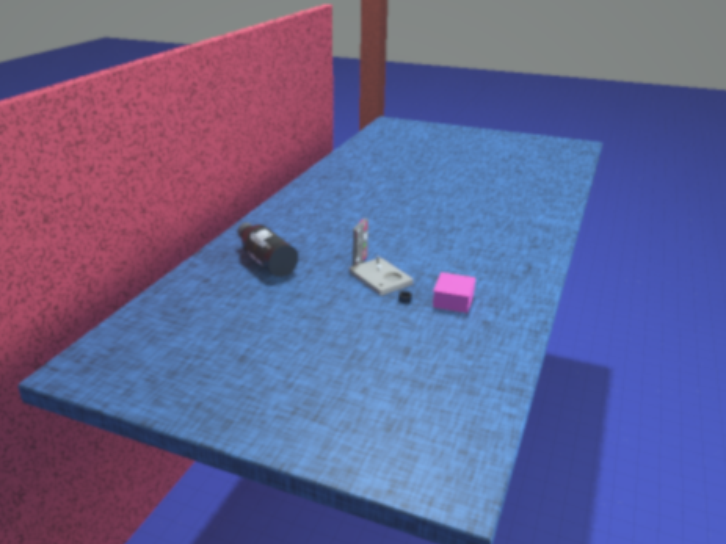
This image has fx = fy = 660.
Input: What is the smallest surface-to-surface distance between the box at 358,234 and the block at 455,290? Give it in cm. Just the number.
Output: 14
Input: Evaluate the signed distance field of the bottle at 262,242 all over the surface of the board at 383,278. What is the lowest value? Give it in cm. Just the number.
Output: 8
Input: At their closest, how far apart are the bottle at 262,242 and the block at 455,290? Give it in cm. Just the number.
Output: 22
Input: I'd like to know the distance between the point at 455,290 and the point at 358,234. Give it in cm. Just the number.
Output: 18
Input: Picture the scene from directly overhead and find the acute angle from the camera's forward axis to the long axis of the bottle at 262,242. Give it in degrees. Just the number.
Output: 36
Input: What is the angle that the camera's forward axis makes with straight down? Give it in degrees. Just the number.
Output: 61
